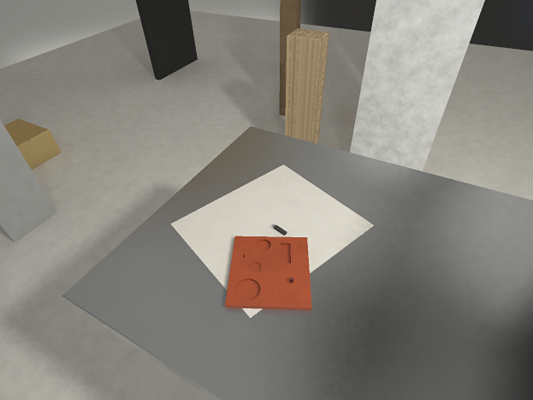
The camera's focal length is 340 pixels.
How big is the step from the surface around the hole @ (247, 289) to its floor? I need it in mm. 6 millimetres
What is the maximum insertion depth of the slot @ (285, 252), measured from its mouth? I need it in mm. 7 millimetres
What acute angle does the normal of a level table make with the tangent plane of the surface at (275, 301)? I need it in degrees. 90 deg
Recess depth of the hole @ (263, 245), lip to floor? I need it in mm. 7 millimetres
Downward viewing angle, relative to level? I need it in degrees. 42 deg
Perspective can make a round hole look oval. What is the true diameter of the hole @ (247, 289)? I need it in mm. 50 millimetres
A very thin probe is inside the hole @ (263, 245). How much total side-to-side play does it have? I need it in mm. 33 millimetres
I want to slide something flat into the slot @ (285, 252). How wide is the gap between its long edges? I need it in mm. 21 millimetres
